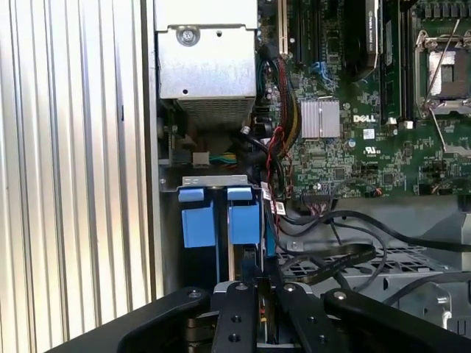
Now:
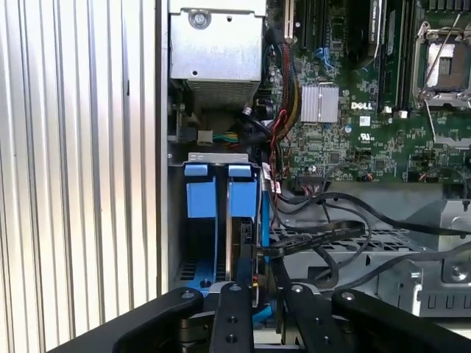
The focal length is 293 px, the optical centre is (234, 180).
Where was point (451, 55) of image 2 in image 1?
[453, 62]
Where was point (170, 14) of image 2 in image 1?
[157, 32]
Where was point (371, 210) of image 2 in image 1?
[383, 227]
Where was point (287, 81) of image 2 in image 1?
[284, 96]
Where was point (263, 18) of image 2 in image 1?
[254, 30]
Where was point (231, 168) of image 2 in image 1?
[230, 190]
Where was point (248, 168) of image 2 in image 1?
[248, 190]
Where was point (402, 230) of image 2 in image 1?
[419, 247]
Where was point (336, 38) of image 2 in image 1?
[332, 52]
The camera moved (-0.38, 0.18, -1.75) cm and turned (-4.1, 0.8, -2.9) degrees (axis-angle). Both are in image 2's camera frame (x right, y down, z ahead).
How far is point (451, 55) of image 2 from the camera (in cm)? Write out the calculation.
In image 1: (453, 62)
Lens distortion: small
With the camera's turn undone = (453, 62) rotated by (4.1, -0.8, 2.9) degrees = (460, 50)
Parallax in x = 460 − 451 = 9 px, too small to triangulate
Depth by eye ≈ 35.0 cm
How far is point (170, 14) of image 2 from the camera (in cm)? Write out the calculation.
In image 1: (157, 32)
Lens distortion: small
With the camera's turn undone = (157, 32) rotated by (4.1, -0.8, 2.9) degrees = (158, 0)
Parallax in y = 0 − 14 = -14 px
Pixels from centre = 0 − 180 = -180 px
Depth = (focal length × move down − pixels from centre × move ahead) / parallax = (293 × 0.18 − (-180) × (-1.75)) / (-14) = (52.74 − 315) / (-14) = -262.26 / (-14) = 18.7 cm
